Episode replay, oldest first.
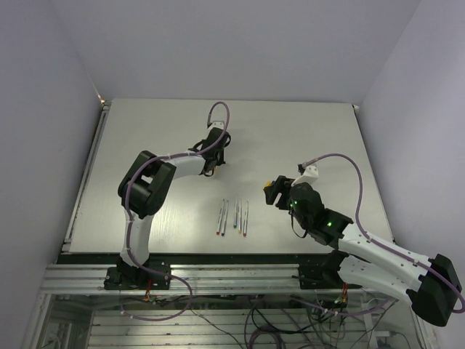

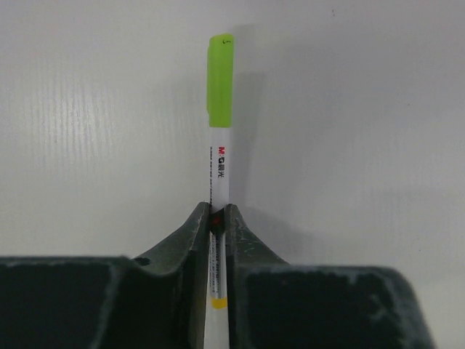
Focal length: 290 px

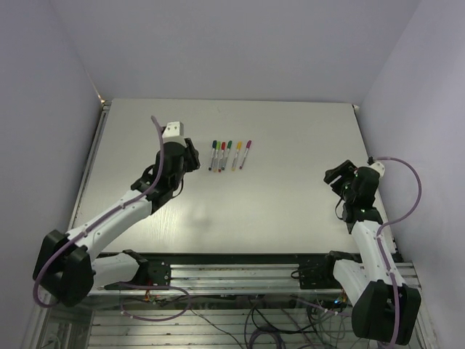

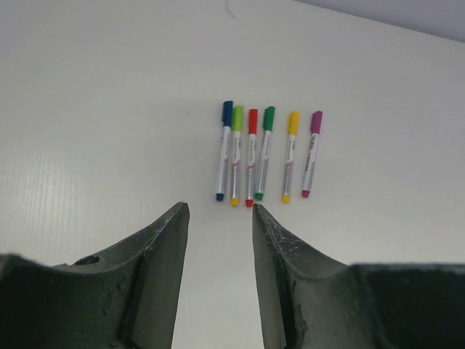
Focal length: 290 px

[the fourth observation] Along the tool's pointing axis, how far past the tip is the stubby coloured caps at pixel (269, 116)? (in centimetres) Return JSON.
{"answer_cm": 24.3}
